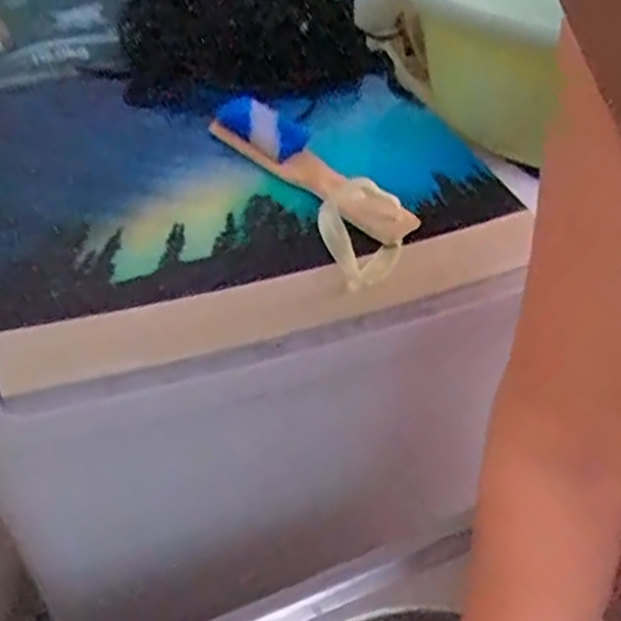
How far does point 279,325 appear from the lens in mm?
533

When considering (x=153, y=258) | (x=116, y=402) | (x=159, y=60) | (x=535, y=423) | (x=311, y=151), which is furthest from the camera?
(x=159, y=60)

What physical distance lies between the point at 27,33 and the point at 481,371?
52.9 centimetres

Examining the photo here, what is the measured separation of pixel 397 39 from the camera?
797 millimetres

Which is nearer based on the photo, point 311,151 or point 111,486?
point 111,486

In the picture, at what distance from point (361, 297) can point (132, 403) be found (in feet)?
0.57

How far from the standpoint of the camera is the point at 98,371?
0.51 m

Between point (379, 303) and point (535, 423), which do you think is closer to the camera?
point (535, 423)

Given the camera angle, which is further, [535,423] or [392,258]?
[392,258]

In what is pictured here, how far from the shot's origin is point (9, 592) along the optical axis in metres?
0.87

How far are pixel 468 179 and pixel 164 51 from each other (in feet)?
1.05

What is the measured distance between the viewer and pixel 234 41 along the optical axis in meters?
0.74

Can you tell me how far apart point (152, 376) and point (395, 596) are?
22.3cm

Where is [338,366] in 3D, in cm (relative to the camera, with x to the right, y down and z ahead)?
(2.1, 4.2, 56.2)

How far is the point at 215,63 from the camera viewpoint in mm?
725

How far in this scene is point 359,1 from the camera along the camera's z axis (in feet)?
2.52

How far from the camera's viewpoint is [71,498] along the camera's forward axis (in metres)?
0.55

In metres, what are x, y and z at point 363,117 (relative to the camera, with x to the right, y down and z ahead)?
(0.050, -0.181, 0.702)

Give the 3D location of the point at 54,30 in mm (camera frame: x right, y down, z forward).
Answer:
(-246, -270, 725)

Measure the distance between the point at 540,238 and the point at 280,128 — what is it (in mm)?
346

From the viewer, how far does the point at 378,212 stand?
0.57 meters

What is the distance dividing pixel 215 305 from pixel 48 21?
38.6 centimetres

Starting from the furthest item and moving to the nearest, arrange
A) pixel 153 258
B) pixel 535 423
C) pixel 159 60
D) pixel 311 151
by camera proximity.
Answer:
pixel 159 60, pixel 311 151, pixel 153 258, pixel 535 423
